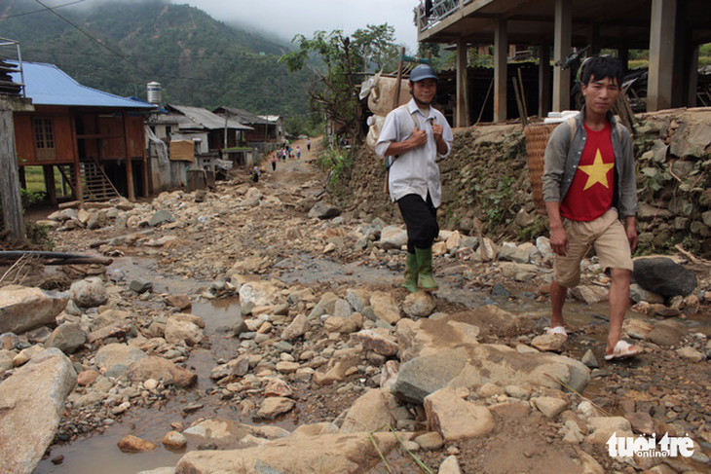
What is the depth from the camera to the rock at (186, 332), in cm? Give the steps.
Edge pixels: (164, 329), (203, 336)
True size across the line of sight ≈ 37.2 cm
Size in pixels = √((203 − 164)² + (336 − 329)²) = 40 px
Focal length ≈ 520 px
Depth = focal length × true size ÷ size in pixels = 520 × 37.2 ÷ 40 = 483.6 cm
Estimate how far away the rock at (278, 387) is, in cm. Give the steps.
Edge pixels: (264, 391), (292, 391)
True size across the line of sight ≈ 19.4 cm
Size in pixels = 292 − 264 = 28 px
Depth = focal length × true size ÷ size in pixels = 520 × 19.4 ÷ 28 = 360.3 cm
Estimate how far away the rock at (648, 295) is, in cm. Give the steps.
Edge pixels: (630, 286), (663, 303)
True size across the line of sight ≈ 31.8 cm
Size in pixels = √((663 − 630)² + (303 − 286)²) = 37 px
Depth = focal length × true size ÷ size in pixels = 520 × 31.8 ÷ 37 = 446.9 cm
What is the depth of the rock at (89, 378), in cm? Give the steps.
Edge pixels: (77, 375), (99, 374)
True size across the line of sight ≈ 15.8 cm
Size in pixels = √((99 − 77)² + (375 − 374)²) = 22 px
Depth = focal length × true size ÷ size in pixels = 520 × 15.8 ÷ 22 = 373.5 cm
